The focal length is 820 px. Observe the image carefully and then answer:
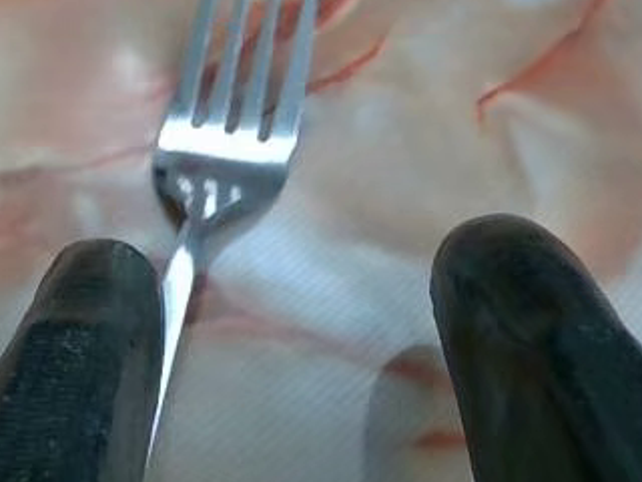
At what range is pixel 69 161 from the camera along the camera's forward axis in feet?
0.476

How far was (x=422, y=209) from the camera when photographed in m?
0.148

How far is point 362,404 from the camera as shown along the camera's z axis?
0.123m

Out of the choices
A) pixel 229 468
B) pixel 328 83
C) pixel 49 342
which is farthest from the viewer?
pixel 328 83

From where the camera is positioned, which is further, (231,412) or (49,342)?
(231,412)

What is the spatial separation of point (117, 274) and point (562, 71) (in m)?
0.119

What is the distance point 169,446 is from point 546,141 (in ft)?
0.315

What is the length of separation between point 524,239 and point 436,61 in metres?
0.089

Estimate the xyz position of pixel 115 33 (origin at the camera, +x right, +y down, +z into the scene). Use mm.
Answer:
(-43, -44, 168)

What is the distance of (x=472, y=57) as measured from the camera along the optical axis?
177mm

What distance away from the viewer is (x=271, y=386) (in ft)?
0.402

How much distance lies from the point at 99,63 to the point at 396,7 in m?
0.068

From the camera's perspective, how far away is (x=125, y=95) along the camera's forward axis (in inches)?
6.16

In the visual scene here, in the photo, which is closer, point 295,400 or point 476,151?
point 295,400

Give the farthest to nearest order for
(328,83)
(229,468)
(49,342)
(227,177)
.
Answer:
1. (328,83)
2. (227,177)
3. (229,468)
4. (49,342)

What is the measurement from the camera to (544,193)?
15.6 centimetres

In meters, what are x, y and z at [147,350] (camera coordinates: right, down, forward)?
(-0.018, 0.012, 0.084)

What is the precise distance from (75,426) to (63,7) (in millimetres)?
133

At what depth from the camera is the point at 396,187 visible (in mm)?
151

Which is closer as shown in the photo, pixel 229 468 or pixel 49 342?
pixel 49 342

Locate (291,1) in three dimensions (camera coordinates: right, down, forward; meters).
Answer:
(-0.007, -0.053, 0.180)

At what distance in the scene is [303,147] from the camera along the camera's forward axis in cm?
15.4
